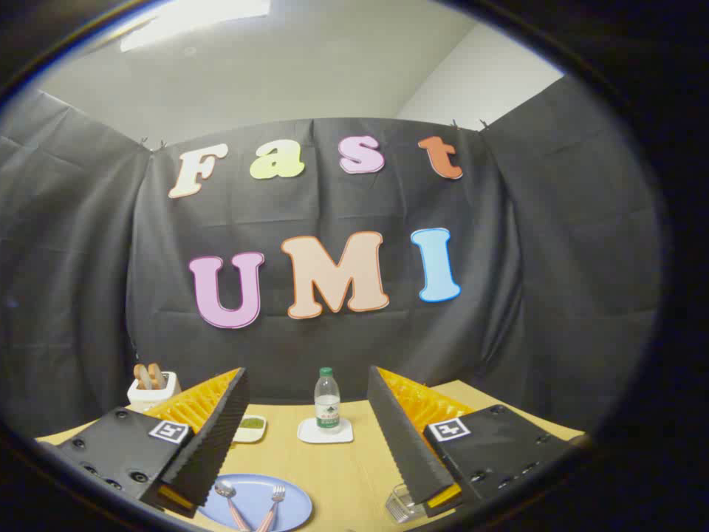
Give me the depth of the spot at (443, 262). about 31.9 inches
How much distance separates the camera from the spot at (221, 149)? about 31.1 inches
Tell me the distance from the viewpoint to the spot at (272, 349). about 27.3 inches
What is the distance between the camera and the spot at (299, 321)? about 28.3 inches
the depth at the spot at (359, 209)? about 31.7 inches
